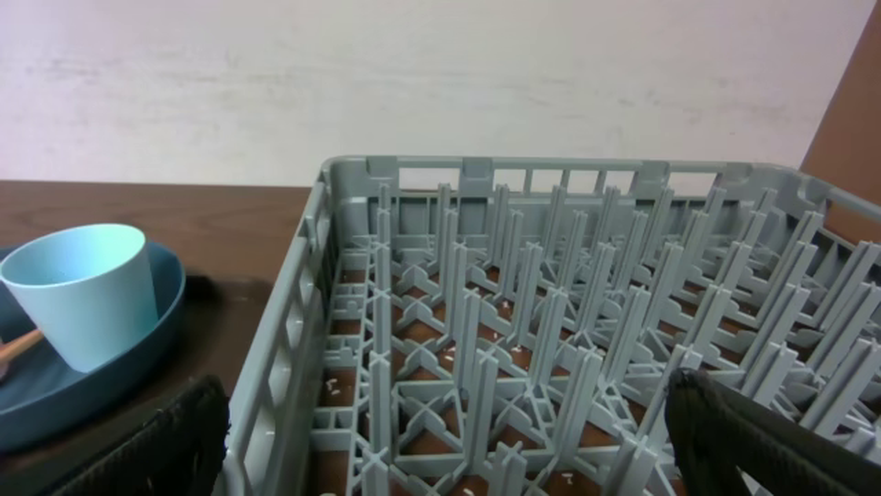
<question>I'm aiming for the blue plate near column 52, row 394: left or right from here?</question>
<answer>Left</answer>
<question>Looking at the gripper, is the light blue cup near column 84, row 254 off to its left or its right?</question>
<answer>Left</answer>
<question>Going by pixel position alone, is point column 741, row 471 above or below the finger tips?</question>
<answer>Below</answer>
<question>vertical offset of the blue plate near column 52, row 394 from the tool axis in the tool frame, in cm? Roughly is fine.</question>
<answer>10 centimetres down</answer>
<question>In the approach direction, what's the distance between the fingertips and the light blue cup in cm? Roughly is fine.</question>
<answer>Around 20 centimetres</answer>
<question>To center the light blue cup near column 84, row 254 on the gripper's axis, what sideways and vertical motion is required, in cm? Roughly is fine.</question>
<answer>25 centimetres left, then 6 centimetres down</answer>
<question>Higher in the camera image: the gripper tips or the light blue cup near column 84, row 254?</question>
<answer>The light blue cup near column 84, row 254</answer>
